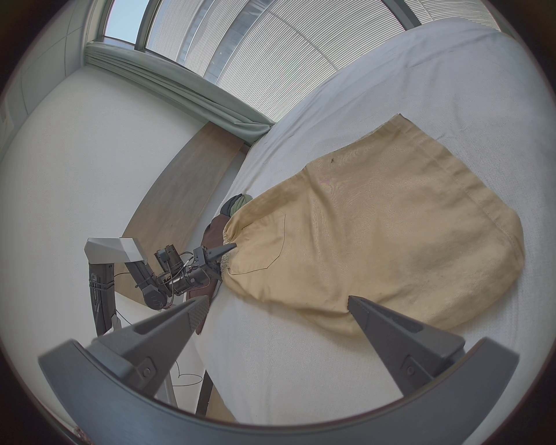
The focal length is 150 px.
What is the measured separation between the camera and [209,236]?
22.22 inches

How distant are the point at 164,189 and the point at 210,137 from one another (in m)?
0.609

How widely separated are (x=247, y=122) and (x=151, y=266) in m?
1.254

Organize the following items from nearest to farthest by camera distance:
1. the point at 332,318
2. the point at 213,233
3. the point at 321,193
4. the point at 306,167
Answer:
the point at 332,318 → the point at 321,193 → the point at 306,167 → the point at 213,233

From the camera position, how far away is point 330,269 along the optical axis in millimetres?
153

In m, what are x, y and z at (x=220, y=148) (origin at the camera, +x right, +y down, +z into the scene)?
(-0.487, -0.641, 1.160)

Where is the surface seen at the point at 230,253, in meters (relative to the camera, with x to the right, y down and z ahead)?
(-0.116, 0.075, 0.359)

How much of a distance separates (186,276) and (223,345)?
182mm

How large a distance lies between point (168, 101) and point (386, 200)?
1.752 metres

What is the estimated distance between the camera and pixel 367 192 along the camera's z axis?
0.171 m

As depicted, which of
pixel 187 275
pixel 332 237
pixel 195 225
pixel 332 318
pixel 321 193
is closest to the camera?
pixel 332 318

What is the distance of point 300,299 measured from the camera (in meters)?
0.151

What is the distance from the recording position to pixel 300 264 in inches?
7.22

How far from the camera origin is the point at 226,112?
40.16 inches

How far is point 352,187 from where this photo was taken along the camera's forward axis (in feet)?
0.611

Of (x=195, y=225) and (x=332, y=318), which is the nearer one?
(x=332, y=318)

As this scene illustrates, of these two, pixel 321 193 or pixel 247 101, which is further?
pixel 247 101

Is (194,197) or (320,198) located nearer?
(320,198)

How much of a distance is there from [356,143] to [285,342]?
309mm

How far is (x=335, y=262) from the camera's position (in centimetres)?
15.6

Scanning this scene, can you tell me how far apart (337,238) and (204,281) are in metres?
0.323

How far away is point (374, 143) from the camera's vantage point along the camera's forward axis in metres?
0.182

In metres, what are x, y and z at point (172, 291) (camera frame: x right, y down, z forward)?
(-0.262, 0.169, 0.308)
